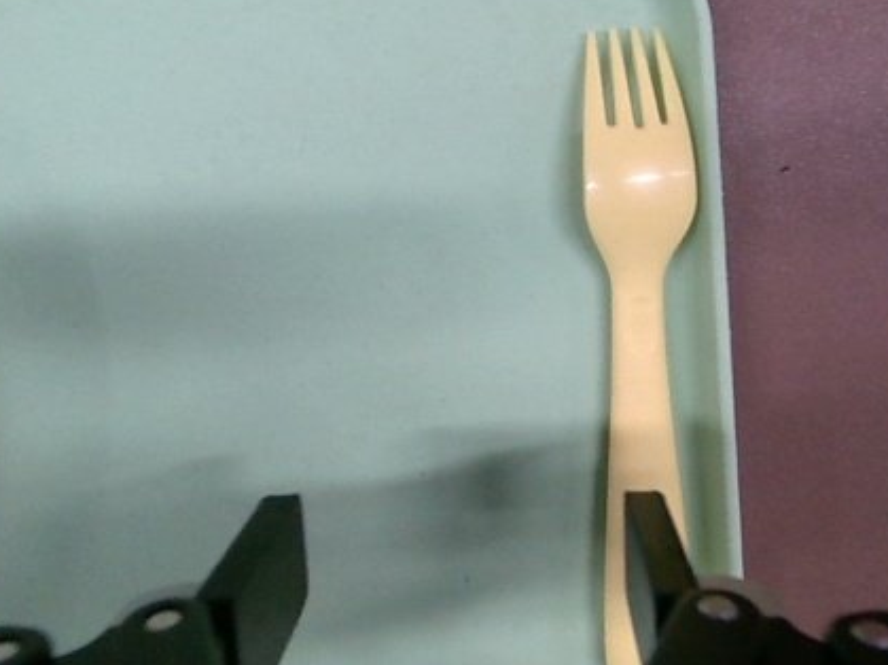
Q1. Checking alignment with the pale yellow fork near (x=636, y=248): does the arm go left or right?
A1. Right.

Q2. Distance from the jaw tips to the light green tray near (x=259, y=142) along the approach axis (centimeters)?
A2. Around 3.2 centimeters.

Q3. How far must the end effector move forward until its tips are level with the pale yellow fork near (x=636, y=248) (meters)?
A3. Around 0.027 meters.

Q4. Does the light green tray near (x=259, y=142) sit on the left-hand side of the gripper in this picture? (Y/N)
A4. Y.

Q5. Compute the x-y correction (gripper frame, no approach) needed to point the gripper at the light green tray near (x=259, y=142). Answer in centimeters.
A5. Left: 4.8 centimeters; up: 7.6 centimeters.

